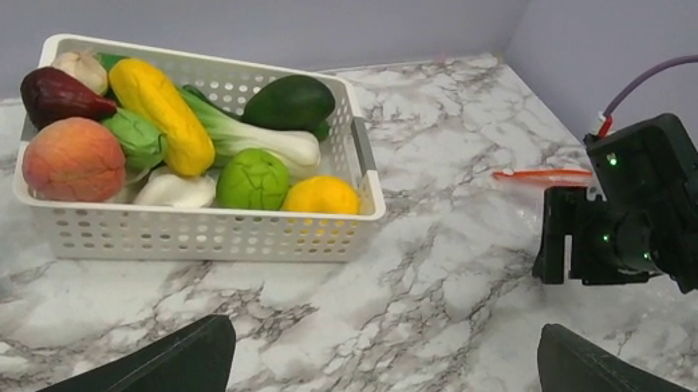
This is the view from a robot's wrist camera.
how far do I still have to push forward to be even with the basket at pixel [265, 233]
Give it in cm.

About 24.9 cm along the axis.

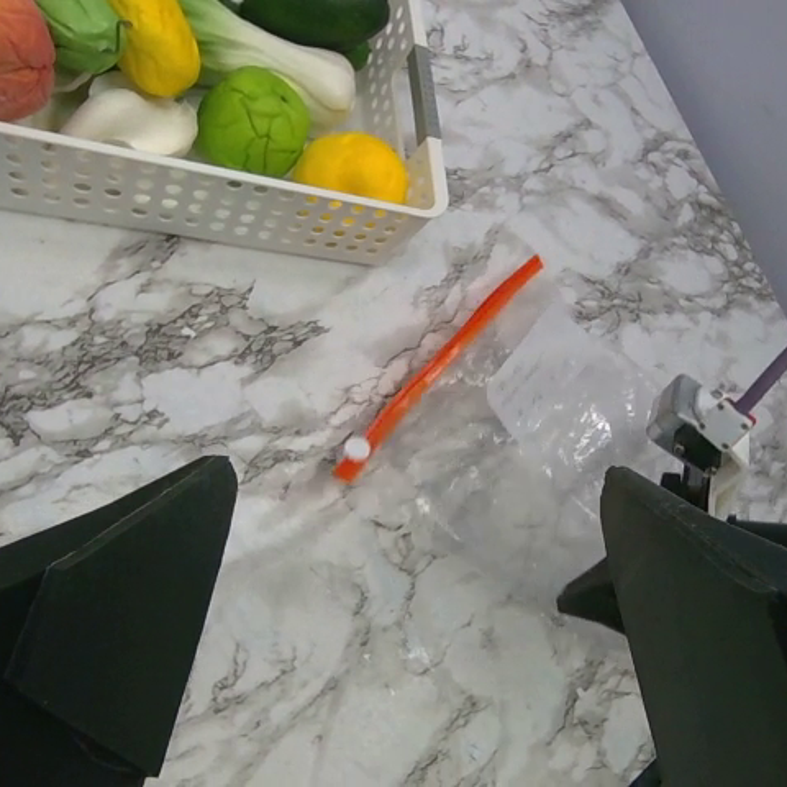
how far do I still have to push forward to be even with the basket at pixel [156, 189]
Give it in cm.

About 23.5 cm along the axis.

